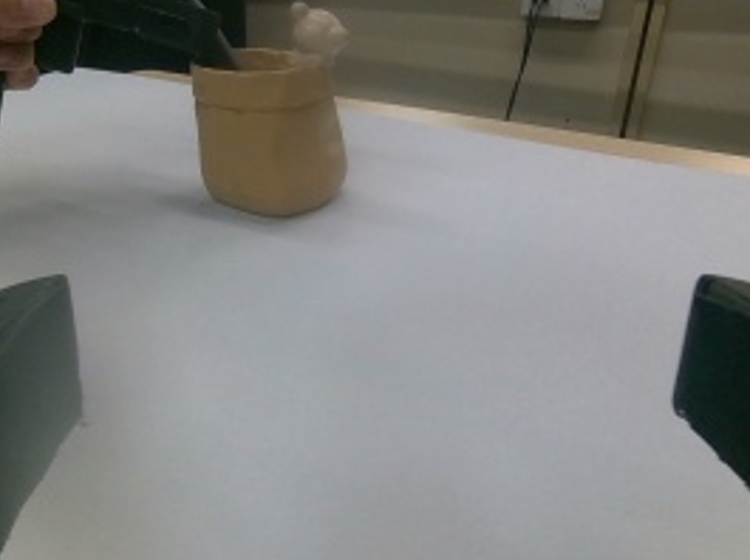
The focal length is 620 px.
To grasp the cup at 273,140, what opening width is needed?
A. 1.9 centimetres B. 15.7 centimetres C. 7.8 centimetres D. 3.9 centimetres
C
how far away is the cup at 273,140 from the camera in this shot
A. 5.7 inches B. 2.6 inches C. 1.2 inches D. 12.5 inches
D
